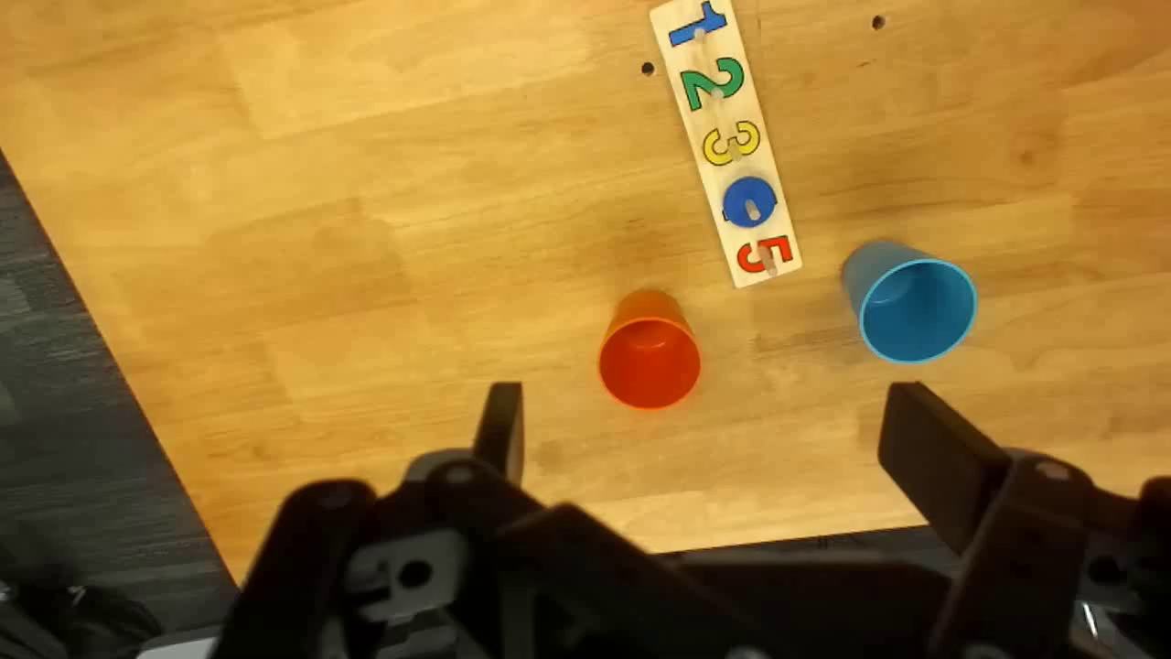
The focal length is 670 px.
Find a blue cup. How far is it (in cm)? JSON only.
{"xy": [917, 310], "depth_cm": 51.0}
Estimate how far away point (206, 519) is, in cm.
69.1
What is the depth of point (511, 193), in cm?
52.7
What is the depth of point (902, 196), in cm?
50.3
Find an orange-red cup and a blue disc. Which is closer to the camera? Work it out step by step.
Orange-red cup: at (650, 361), depth ≈ 56.5 cm
Blue disc: at (750, 201), depth ≈ 50.9 cm
Depths: 50.9 < 56.5
Closer: blue disc
